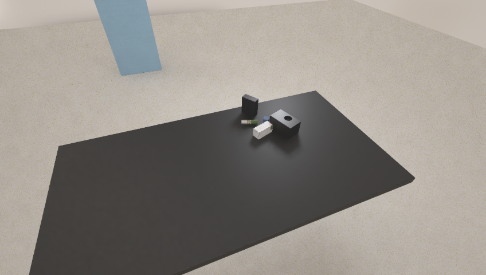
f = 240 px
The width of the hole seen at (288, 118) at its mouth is 0.033 m.
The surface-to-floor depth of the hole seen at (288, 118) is 0.013 m.
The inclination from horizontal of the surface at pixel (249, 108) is 90 degrees.
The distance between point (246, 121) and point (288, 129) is 0.190 m.
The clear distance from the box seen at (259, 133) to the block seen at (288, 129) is 0.011 m.
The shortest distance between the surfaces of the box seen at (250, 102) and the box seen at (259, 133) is 0.085 m.
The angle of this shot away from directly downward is 47 degrees.
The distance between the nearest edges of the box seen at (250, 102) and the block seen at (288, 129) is 0.086 m.
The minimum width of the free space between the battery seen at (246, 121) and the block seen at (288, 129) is 0.049 m.
